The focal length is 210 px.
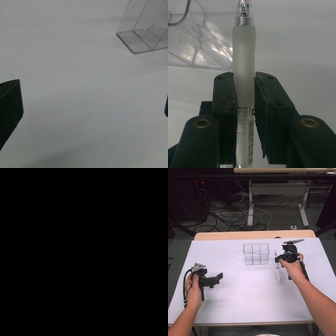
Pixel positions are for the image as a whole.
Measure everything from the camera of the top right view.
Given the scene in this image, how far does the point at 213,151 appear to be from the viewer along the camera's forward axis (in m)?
0.058

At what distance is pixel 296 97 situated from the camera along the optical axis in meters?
0.169

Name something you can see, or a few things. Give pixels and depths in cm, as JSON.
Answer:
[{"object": "pen", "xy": [243, 59], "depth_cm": 9.2}]

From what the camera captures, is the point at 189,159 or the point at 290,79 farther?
the point at 290,79

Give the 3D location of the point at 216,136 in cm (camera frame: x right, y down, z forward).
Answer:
(-1.1, 1.6, 6.4)

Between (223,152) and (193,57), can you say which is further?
(193,57)

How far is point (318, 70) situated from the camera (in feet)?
0.557

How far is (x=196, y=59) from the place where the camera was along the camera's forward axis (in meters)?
0.178

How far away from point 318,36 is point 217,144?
14.1 cm

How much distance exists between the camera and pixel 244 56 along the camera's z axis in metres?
0.092

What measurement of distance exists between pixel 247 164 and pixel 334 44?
0.121 metres

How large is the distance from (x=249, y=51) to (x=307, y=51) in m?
0.095

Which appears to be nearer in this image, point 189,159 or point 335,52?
point 189,159

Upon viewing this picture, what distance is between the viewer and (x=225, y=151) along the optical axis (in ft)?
0.252

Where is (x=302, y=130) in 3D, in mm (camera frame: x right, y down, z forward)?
(15, 15, 70)

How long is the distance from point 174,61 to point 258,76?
0.386 ft

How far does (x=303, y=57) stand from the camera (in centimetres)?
17.5

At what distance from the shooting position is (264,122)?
0.269 ft
